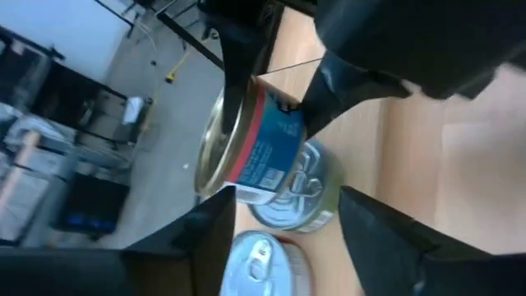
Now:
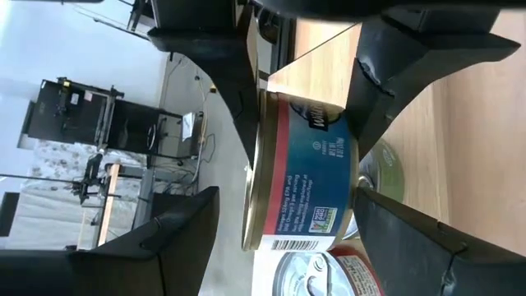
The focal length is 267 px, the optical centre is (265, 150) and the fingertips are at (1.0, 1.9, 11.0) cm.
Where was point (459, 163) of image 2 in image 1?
[386, 178]
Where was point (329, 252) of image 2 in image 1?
[275, 238]
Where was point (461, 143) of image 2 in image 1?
[390, 163]
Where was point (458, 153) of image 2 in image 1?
[386, 170]
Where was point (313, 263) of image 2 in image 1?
[258, 247]
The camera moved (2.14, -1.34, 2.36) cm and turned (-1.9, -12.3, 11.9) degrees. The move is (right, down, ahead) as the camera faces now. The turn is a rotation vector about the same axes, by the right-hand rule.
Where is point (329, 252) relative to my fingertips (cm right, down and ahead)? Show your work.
Same point in image 1: (275, 238)
Lens distortion: small
Without the rotation = (275, 238) rotated by (1.9, 12.3, -11.9) degrees = (351, 221)
Shift in y = 221 - 252 = -31 px
Pixels from centre = 221 - 150 = 71 px
Depth = (focal length * move down - pixels from centre * move ahead) / shift = (267 * (-1.34) - 71 * 2.36) / (-31) = (-357.78 - 167.56) / (-31) = -525.34 / (-31) = 16.9 cm
Right of the camera = (x - centre x) * depth / focal length = (329 - 265) * 16.9 / 267 = 4.1 cm
Down from the camera = (y - centre y) * depth / focal length = (252 - 150) * 16.9 / 267 = 6.5 cm
Offset = (right, down, depth) - fingertips = (4.1, 6.5, 16.9) - (1.0, 1.9, 11.0) = (3.1, 4.6, 5.9) cm
Between the fingers? no
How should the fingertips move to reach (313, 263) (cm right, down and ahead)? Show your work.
Same point in image 1: (258, 247)
Lens distortion: small
Without the rotation = (258, 247) rotated by (1.9, 12.3, -11.9) degrees = (335, 233)
Shift in y = 233 - 263 = -30 px
Pixels from centre = 233 - 150 = 83 px
Depth = (focal length * move down - pixels from centre * move ahead) / shift = (267 * (-1.34) - 83 * 2.36) / (-30) = (-357.78 - 195.88) / (-30) = -553.66 / (-30) = 18.5 cm
Right of the camera = (x - centre x) * depth / focal length = (313 - 265) * 18.5 / 267 = 3.3 cm
Down from the camera = (y - centre y) * depth / focal length = (263 - 150) * 18.5 / 267 = 7.8 cm
Offset = (right, down, depth) - fingertips = (3.3, 7.8, 18.5) - (1.0, 1.9, 11.0) = (2.3, 5.9, 7.5) cm
Between the fingers? no
